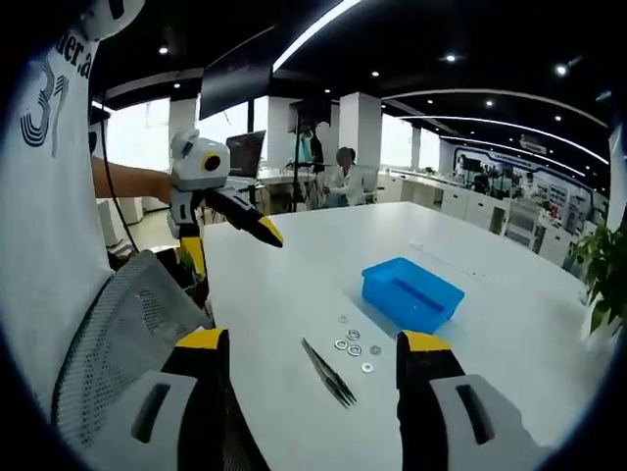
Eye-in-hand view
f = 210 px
Prompt: Which has the larger depth value, the spot at x=333, y=371 or the spot at x=390, y=94?
Response: the spot at x=390, y=94

Prompt: Which is nearer to the camera, would you say: the spot at x=190, y=323 or the spot at x=174, y=127?
Response: the spot at x=190, y=323

Prompt: the camera and the spot at x=345, y=385 less than 40 centimeters apart?
Response: yep

Prompt: Is the spot at x=465, y=319 farther from the camera than the spot at x=383, y=199?
Response: nope

Prompt: From the spot at x=333, y=371, how far is the spot at x=390, y=94 (cm)?
Response: approx. 484.0 centimeters

